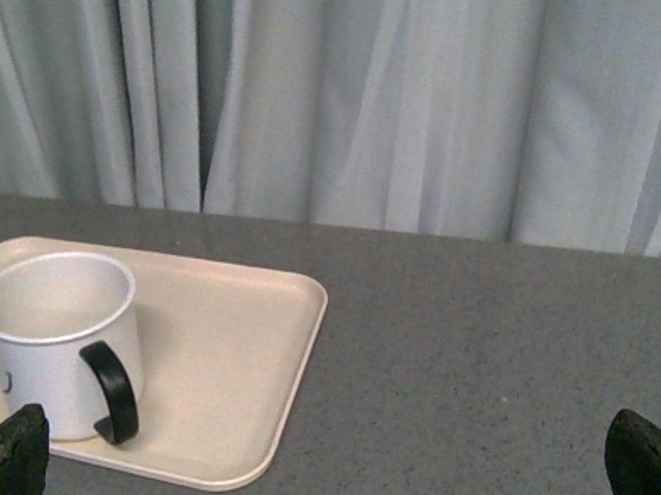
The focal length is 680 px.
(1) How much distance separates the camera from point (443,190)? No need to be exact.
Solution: Looking through the camera, point (443,190) is about 63 centimetres away.
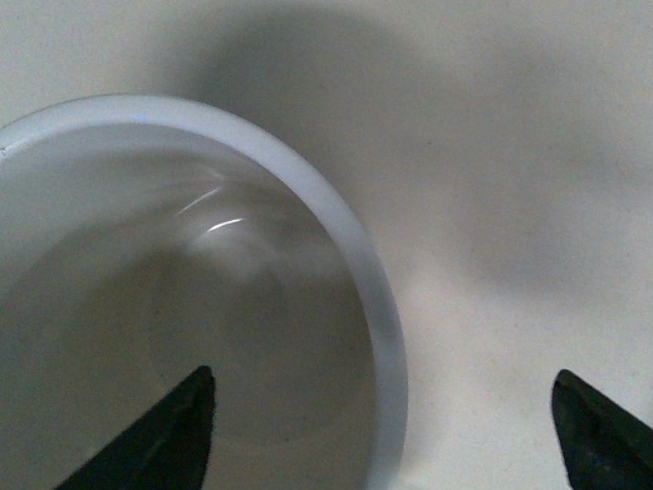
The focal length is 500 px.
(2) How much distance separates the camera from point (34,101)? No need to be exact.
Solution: Looking through the camera, point (34,101) is about 18 centimetres away.
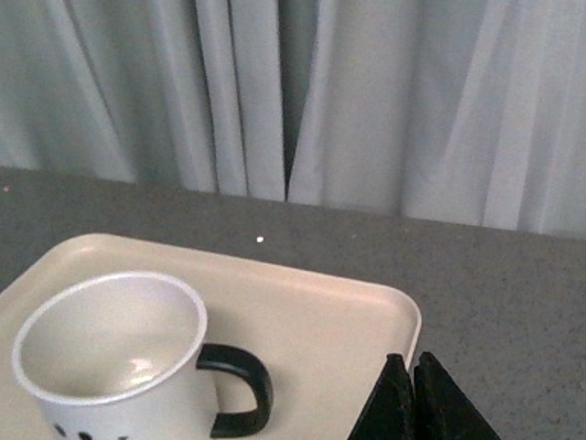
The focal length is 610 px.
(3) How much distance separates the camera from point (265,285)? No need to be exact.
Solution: Looking through the camera, point (265,285) is about 48 centimetres away.
